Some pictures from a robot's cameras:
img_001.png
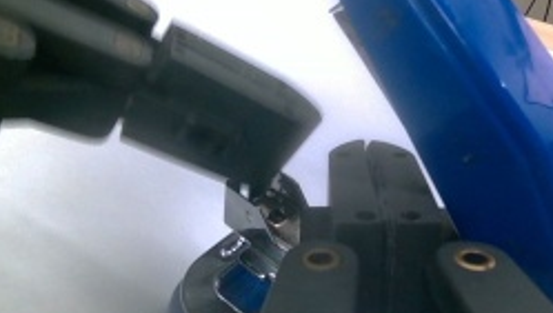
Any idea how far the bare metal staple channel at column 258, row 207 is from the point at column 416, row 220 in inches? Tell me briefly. About 1.9 inches.
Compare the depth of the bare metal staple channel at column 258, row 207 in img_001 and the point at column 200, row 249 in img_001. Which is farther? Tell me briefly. The point at column 200, row 249 in img_001 is farther.
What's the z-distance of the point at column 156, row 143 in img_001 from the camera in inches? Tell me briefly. Looks like 4.1 inches.
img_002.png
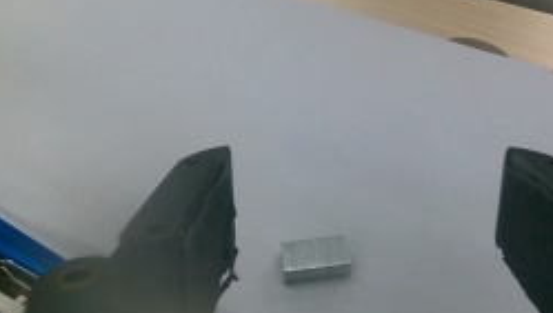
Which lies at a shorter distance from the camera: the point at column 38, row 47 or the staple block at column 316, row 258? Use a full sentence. The staple block at column 316, row 258 is closer to the camera.
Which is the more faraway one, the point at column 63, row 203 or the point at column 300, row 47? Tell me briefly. I'd go with the point at column 300, row 47.
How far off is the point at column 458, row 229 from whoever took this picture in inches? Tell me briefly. The depth is 7.1 inches.
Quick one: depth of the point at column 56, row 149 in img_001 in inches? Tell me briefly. Maybe 7.9 inches.
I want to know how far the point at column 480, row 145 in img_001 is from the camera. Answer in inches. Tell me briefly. It's roughly 2.6 inches from the lens.
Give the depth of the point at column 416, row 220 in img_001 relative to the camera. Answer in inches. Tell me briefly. Maybe 2.9 inches.
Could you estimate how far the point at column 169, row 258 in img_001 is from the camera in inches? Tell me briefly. Roughly 6.3 inches from the viewpoint.
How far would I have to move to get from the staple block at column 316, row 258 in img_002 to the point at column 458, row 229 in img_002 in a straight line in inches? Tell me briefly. Roughly 2.3 inches.
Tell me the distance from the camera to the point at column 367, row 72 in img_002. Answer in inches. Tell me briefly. 10.0 inches or so.
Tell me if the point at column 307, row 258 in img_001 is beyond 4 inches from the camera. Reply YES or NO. NO
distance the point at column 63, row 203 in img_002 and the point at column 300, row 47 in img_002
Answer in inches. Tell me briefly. Straight line: 5.7 inches.
